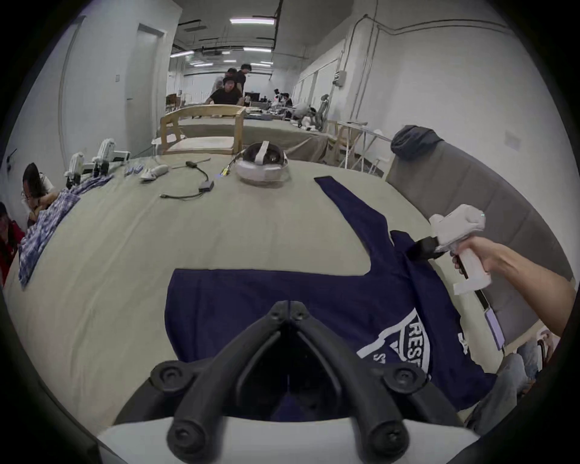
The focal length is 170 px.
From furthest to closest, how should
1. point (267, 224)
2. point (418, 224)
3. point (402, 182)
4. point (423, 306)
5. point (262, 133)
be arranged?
point (262, 133) > point (402, 182) > point (418, 224) > point (267, 224) > point (423, 306)

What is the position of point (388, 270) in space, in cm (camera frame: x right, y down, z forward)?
(22.4, 8.7, 34.6)

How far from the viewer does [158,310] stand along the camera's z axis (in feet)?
0.661

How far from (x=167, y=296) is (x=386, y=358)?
364 millimetres

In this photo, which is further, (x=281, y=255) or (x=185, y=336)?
(x=281, y=255)

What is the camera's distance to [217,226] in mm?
374

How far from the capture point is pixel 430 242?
325 mm

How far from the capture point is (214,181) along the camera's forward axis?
0.539 m

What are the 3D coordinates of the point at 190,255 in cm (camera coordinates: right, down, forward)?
(-19.3, 4.5, 29.7)

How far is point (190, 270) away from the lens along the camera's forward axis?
26.4cm

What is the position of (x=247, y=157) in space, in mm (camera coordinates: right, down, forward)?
(-163, -286, 604)

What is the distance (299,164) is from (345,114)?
3102mm

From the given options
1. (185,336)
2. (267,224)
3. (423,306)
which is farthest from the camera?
(267,224)

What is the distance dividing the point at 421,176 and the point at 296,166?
64.4 cm

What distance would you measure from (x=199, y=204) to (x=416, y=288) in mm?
577

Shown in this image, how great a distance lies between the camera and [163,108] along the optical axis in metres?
2.155

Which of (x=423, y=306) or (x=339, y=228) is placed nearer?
(x=423, y=306)

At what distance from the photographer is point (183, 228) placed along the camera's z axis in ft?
1.134

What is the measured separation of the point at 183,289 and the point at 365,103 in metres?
4.015

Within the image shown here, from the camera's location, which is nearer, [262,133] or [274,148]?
[274,148]

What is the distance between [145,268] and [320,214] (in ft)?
1.478

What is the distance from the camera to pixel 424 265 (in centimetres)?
35.9

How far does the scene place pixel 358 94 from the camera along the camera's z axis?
2.529 metres
